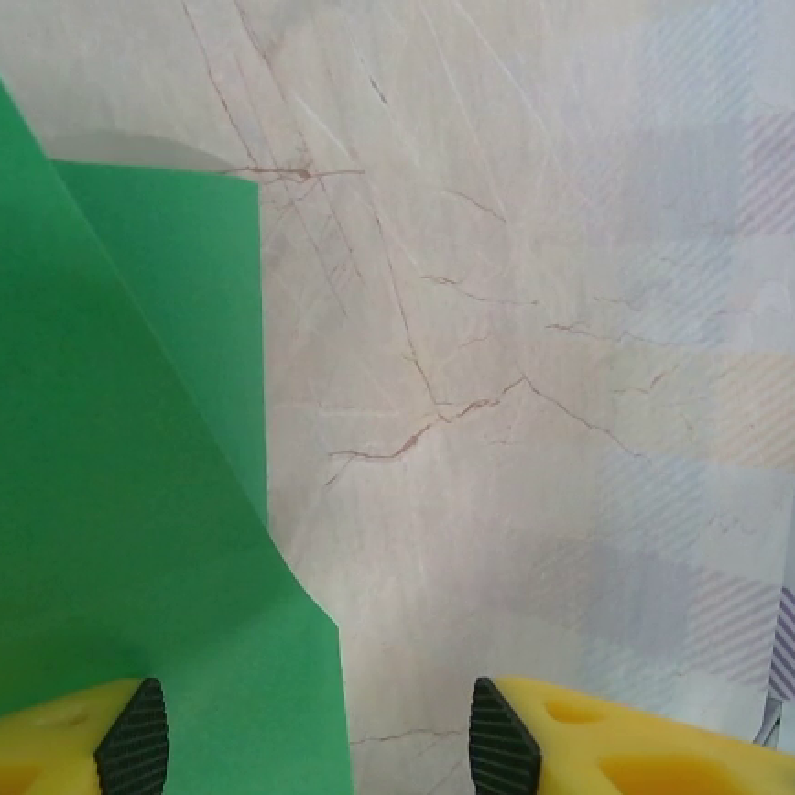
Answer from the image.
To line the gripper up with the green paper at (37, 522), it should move 3.2 centimeters left and 2.8 centimeters up.
